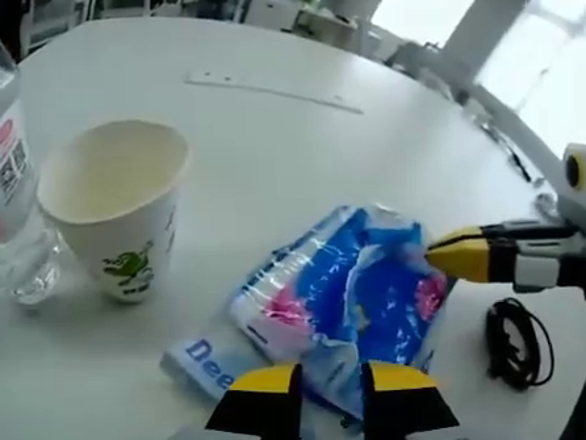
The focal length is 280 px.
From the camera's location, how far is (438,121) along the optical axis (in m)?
0.653

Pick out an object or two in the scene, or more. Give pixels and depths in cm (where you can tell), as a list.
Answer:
- crinkly blue tissue pack (339, 301): 15.3 cm
- long thin strip (270, 89): 39.3 cm
- coiled black cable (515, 343)
- paper cup (118, 220): 8.6 cm
- white table (310, 146): 31.2 cm

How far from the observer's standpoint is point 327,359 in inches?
5.02

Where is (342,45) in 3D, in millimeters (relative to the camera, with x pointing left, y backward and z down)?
(-511, -2760, -2055)

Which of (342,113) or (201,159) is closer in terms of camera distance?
(201,159)

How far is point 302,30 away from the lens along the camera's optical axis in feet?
11.460

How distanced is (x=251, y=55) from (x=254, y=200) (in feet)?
1.404

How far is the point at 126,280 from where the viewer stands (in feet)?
0.384

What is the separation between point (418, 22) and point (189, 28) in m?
3.459

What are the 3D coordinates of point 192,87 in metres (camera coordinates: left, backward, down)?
(0.140, -0.334, -0.182)

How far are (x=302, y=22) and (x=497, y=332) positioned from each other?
452.1cm

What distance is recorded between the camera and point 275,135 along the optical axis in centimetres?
30.5

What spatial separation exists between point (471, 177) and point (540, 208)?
43.3 centimetres

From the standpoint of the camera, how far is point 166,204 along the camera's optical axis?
106 millimetres

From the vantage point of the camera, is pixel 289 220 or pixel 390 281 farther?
pixel 289 220

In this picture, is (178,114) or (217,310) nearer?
(217,310)

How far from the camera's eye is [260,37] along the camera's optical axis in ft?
2.158

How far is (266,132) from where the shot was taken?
0.998 ft
